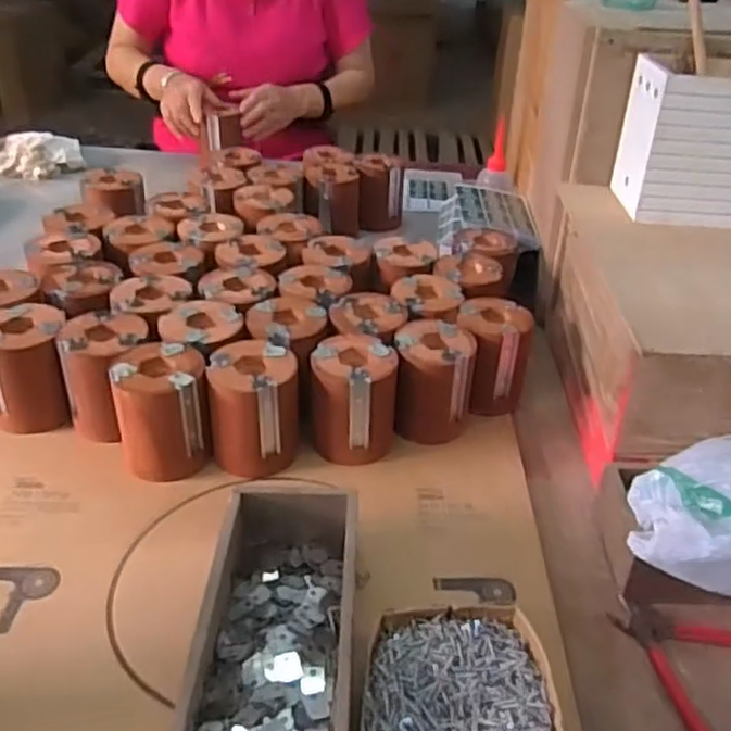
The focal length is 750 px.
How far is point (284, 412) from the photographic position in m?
0.674

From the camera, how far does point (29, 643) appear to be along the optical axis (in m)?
0.552

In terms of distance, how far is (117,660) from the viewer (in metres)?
0.541

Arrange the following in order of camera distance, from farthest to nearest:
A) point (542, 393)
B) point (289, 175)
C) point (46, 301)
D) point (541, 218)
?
1. point (289, 175)
2. point (541, 218)
3. point (542, 393)
4. point (46, 301)

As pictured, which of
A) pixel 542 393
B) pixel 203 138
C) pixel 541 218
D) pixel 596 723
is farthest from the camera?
pixel 203 138

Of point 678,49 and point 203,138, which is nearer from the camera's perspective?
point 678,49

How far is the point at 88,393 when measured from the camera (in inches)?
27.29

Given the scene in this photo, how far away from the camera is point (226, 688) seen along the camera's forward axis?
496 millimetres

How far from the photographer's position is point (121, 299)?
2.484ft

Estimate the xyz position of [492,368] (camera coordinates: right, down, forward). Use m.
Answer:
(0.130, 0.001, 0.745)

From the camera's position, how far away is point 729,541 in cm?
49.3

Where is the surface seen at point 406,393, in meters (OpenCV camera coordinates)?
(0.041, 0.024, 0.705)

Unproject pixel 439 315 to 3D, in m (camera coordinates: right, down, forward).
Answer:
(0.078, -0.054, 0.763)

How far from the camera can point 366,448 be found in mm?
700

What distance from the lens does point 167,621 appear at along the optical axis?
1.850 ft

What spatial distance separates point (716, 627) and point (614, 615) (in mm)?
83

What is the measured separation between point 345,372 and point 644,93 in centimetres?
40.6

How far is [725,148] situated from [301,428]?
0.494m

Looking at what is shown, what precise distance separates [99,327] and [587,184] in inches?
21.22

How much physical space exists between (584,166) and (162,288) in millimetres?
479

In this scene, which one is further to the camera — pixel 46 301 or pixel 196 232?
pixel 196 232

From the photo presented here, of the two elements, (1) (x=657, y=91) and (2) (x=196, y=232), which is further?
(2) (x=196, y=232)

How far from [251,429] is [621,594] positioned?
1.111ft
